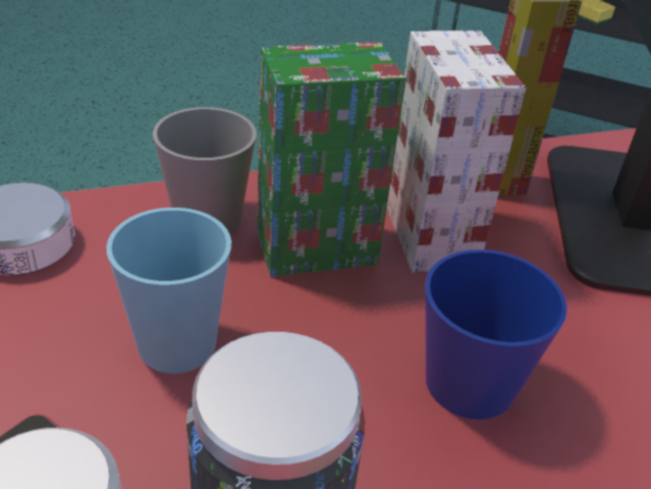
Can you tell me which is farther away, the box located at (325, 154) or the spot at (513, 239)?
Answer: the spot at (513, 239)
For the spot at (502, 185) and the cup located at (488, 312), which is farther from the camera?
Answer: the spot at (502, 185)
Say how far the box located at (325, 154) is from the cup located at (488, 312). No need to be exact. Spell it out.
Answer: sixteen centimetres
The spot at (454, 236) — depth? No need to be exact. Spell it out.
Answer: sixty-two centimetres
Work out how far the spot at (596, 266) is from the camera's viewpoint. No need to be exact. Spell it out.
Answer: sixty-four centimetres
Which of these two is further from the camera: the spot at (225, 314), the spot at (194, 462)?
Answer: the spot at (225, 314)
I want to know how far the spot at (510, 282) is from the camera. No need to be exact. Spell it out.
Answer: fifty-three centimetres
